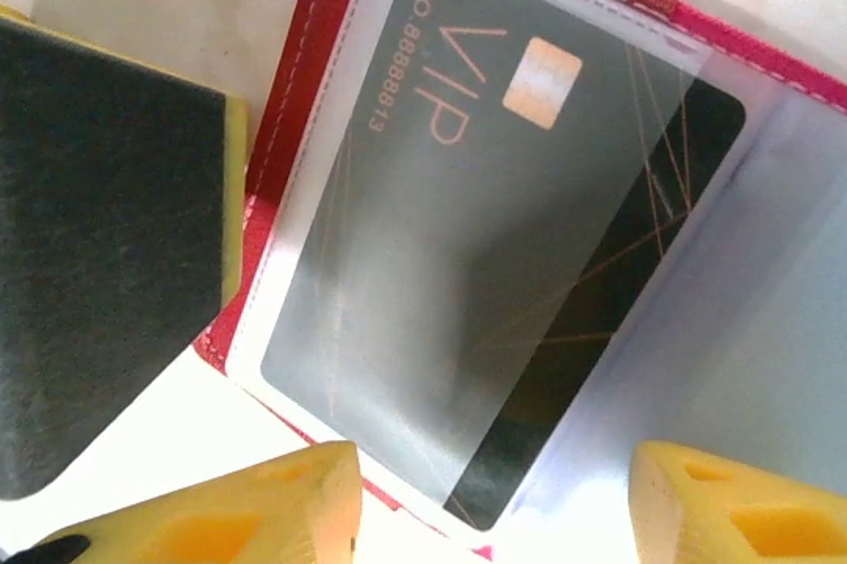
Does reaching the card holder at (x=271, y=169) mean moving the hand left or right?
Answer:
Left.
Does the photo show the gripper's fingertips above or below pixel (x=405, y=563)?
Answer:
Above.
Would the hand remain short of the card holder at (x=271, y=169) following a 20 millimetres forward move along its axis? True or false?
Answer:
True.
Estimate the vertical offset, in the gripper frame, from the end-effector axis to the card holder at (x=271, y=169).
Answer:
32 millimetres up.
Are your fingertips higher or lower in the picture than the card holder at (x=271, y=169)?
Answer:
Lower.
